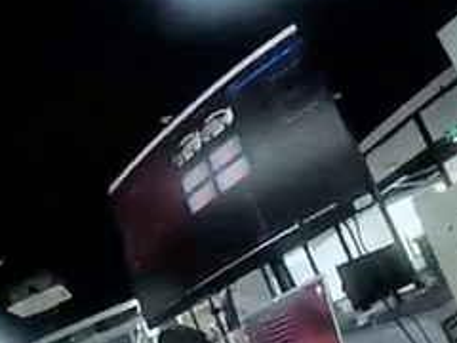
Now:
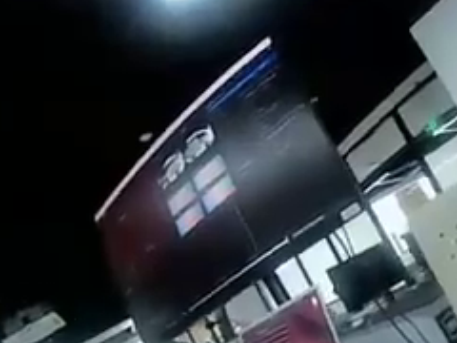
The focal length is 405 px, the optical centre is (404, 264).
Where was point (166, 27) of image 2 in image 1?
[193, 9]
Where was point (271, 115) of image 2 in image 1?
[291, 99]
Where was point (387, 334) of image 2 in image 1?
[392, 335]
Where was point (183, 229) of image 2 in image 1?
[195, 207]
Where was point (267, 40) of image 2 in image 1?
[292, 27]
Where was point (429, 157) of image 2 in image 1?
[448, 163]
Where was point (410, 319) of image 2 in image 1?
[416, 320]
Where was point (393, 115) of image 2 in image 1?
[414, 118]
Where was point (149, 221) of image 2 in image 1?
[162, 198]
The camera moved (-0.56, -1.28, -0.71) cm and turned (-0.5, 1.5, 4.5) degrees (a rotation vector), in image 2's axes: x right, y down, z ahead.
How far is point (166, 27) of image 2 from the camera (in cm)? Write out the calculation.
In image 1: (193, 9)
Lens distortion: too large to triangulate
Estimated depth ≈ 174.4 cm
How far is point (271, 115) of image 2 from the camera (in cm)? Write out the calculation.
In image 1: (291, 99)
Lens distortion: too large to triangulate
Estimated depth ≈ 60.4 cm
